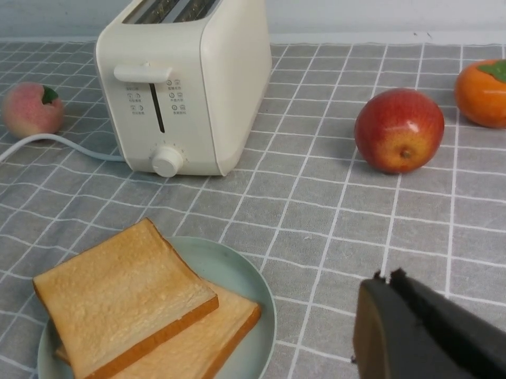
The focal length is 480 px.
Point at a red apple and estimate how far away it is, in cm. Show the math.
Position in the image: (399, 124)
Opposite edges: (379, 170), (418, 91)
Apparent size = sqrt((418 - 379)^2 + (170 - 91)^2) = 88 px
Real size: about 8.2 cm
Depth = focal length * real size / apparent size = 480 * 8.2 / 88 = 44.7 cm
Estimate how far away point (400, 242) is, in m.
0.421
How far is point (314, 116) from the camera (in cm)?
59.7
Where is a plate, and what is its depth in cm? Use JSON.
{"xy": [214, 261], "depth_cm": 42.9}
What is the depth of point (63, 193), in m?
0.566
